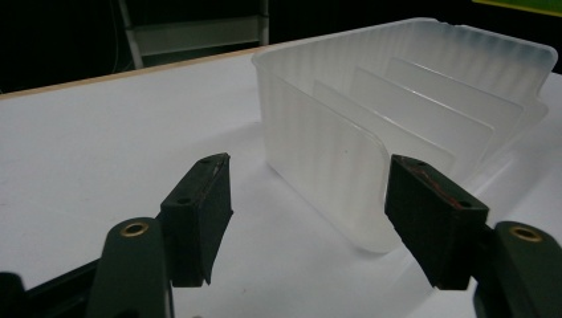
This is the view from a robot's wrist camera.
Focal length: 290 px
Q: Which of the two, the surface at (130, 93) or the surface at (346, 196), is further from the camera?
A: Between the surface at (130, 93) and the surface at (346, 196), the more distant from the lens is the surface at (130, 93).
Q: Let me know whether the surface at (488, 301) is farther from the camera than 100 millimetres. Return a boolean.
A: false
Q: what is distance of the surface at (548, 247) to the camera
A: The z-distance from the camera to the surface at (548, 247) is 60 millimetres.
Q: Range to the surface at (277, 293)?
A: From the lens, the surface at (277, 293) is about 168 millimetres away.
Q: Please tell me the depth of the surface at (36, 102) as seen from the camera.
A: By my estimate, the surface at (36, 102) is 313 millimetres from the camera.
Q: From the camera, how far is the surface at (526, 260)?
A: Looking through the camera, the surface at (526, 260) is about 57 millimetres away.
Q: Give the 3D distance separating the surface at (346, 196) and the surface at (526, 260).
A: From the surface at (346, 196) to the surface at (526, 260) it is 124 millimetres.
